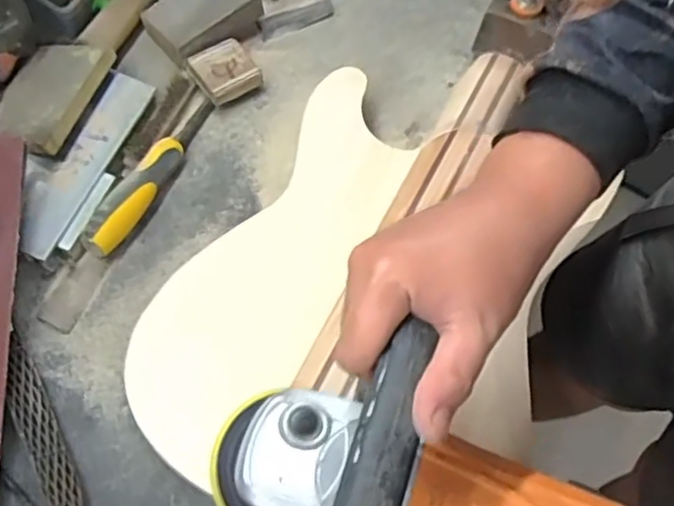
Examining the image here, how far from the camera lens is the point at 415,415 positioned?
1.020 ft

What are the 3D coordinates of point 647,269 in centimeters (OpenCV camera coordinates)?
(26.9, 1.6, 61.2)

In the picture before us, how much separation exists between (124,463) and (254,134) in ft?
1.078

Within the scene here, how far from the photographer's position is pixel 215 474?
0.465m

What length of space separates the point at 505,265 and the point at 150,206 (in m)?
0.351

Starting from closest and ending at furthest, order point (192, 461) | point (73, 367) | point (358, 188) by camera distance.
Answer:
point (192, 461) < point (73, 367) < point (358, 188)

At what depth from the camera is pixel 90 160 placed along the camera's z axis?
1.895 feet

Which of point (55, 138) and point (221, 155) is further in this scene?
point (221, 155)

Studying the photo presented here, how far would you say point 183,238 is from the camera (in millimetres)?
589

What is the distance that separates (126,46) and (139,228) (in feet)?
0.625

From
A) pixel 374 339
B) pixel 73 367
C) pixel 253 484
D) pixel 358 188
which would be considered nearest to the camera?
pixel 374 339

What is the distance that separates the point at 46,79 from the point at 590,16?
0.463 metres

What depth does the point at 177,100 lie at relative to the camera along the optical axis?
2.073 ft

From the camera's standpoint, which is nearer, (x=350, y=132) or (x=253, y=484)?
(x=253, y=484)

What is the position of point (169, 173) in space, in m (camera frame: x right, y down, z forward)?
(-0.154, -0.072, 0.598)

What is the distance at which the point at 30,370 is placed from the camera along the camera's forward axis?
511 mm

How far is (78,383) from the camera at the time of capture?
52.4cm

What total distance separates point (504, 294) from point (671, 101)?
0.139m

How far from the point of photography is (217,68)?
25.17 inches

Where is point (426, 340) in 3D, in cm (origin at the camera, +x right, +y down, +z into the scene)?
(4.4, 4.4, 33.5)

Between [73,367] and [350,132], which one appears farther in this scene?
[350,132]

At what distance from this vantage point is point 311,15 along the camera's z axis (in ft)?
2.329

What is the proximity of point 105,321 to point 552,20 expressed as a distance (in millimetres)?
495
